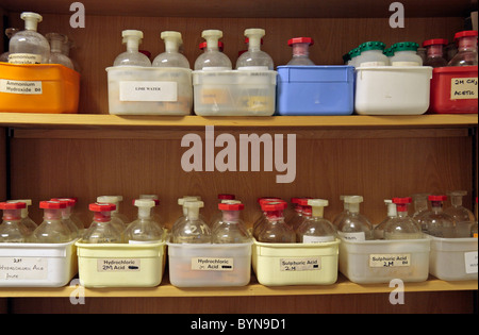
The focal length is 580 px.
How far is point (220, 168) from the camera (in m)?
1.359
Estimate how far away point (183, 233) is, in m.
1.159
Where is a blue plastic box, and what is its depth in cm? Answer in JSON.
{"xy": [315, 89], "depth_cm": 113.6}
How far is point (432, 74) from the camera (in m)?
1.154
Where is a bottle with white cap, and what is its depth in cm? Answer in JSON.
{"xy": [29, 43], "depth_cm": 117.4}
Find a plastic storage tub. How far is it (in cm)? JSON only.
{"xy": [384, 261], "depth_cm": 114.1}
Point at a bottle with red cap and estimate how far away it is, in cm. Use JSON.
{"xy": [230, 224], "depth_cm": 116.4}
